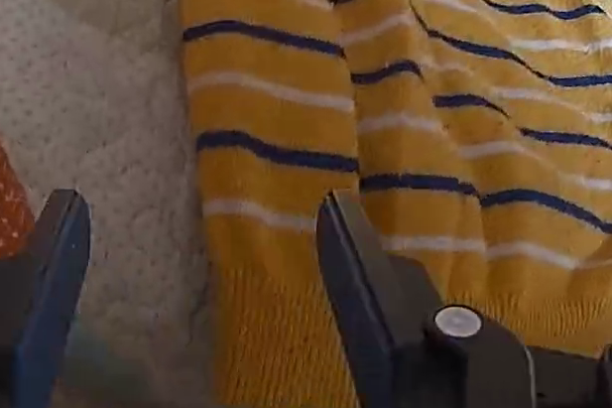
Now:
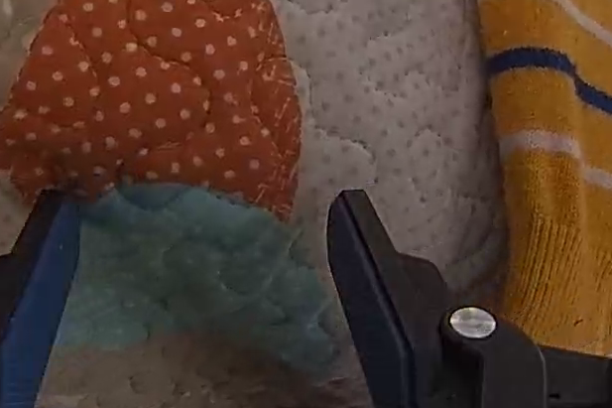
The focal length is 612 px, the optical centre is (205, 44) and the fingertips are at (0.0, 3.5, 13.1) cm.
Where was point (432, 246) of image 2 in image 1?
[173, 296]
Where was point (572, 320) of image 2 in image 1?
[285, 348]
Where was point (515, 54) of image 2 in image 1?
[202, 137]
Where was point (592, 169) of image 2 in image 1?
[287, 217]
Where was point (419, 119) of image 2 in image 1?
[136, 204]
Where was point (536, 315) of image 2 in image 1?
[240, 348]
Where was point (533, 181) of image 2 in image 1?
[213, 241]
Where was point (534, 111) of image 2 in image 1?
[212, 184]
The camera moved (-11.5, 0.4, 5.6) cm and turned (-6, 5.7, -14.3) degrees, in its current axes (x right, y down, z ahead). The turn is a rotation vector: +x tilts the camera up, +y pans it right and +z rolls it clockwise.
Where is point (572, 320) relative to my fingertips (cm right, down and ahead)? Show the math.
In image 1: (285, 348)
Lens distortion: too large to triangulate
Estimated depth ≈ 13.2 cm
Right of the camera ≈ 10.0 cm
Down from the camera ≈ 7.5 cm
From the fingertips = (right, down, depth) - fingertips = (10.0, 7.5, 13.2) - (0.0, 3.5, 13.1) = (10.0, 4.0, 0.1) cm
Would the fingertips close on that exact spot? no
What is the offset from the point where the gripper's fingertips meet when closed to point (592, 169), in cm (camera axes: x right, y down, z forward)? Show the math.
In image 1: (287, 217)
Lens distortion: too large to triangulate
Estimated depth ≈ 14.5 cm
Right of the camera ≈ 10.9 cm
Down from the camera ≈ 3.5 cm
From the fingertips = (right, down, depth) - fingertips = (10.9, 3.5, 14.5) - (0.0, 3.5, 13.1) = (10.9, 0.0, 1.4) cm
Would the fingertips close on that exact spot? no
